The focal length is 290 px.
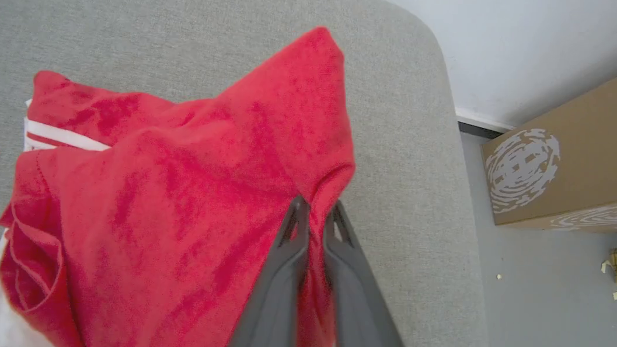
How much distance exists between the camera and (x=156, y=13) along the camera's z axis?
0.259 metres

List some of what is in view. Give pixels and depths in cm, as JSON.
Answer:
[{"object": "cardboard box", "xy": [592, 149], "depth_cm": 55.3}]

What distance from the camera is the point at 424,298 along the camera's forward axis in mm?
247

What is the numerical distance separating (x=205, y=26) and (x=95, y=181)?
0.614ft

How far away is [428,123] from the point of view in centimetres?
33.2

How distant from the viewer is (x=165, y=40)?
9.84 inches

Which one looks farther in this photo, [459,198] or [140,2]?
[459,198]

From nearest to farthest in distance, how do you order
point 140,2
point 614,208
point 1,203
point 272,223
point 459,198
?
point 272,223, point 1,203, point 140,2, point 459,198, point 614,208

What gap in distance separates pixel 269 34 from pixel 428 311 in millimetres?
302

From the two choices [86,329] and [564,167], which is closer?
[86,329]

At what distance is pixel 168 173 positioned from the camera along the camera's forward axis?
13.2 centimetres

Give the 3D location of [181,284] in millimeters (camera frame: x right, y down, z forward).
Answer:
(-53, 46, 120)

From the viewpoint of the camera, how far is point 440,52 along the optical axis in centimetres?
41.7

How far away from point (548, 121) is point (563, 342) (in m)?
0.582

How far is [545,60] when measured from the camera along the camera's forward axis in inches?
22.57

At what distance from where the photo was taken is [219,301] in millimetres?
116

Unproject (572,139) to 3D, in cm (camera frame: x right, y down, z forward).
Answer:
(57.2, -7.5, 59.2)

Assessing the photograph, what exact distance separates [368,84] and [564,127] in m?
0.586
